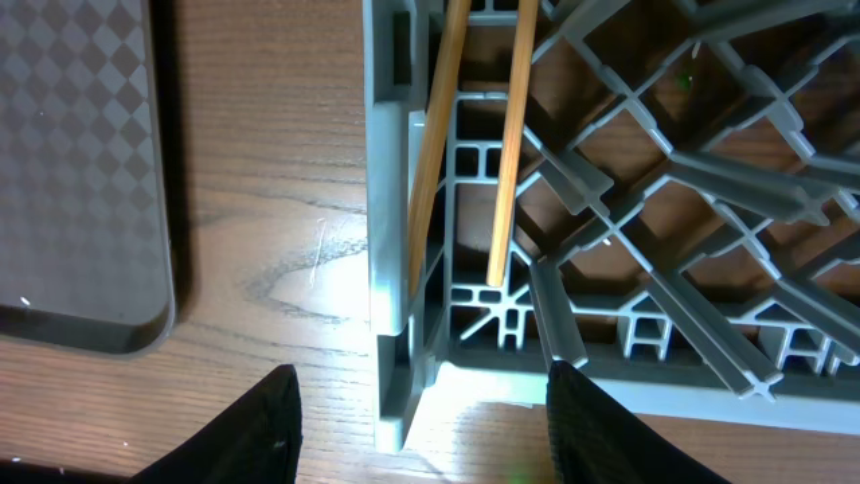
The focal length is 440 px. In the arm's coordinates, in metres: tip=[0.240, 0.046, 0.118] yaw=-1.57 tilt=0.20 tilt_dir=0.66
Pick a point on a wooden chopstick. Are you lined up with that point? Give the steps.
Wooden chopstick: pixel (524, 41)
Where the gripper would land: (460, 240)
Offset right in the picture ≈ 0.025 m
Offset up in the picture ≈ 0.089 m
Picture right, in the arm's axes = (cos(yaw), sin(yaw)) = (cos(-1.57), sin(-1.57)) = (0.001, -1.000)
Picture up, in the arm's axes = (-sin(yaw), cos(yaw)) = (1.000, 0.001)
Move = offset right × picture right + offset up × picture up = 0.025 × (0.001, -1.000) + 0.089 × (1.000, 0.001) = (0.089, -0.025) m
Goal = tip + move = (0.240, 0.046) + (0.089, -0.025) = (0.329, 0.021) m
Distance to move = √(0.089² + (-0.025)²) = 0.092 m
Lined up (within 0.02 m)? 0.092 ≥ 0.02, so no
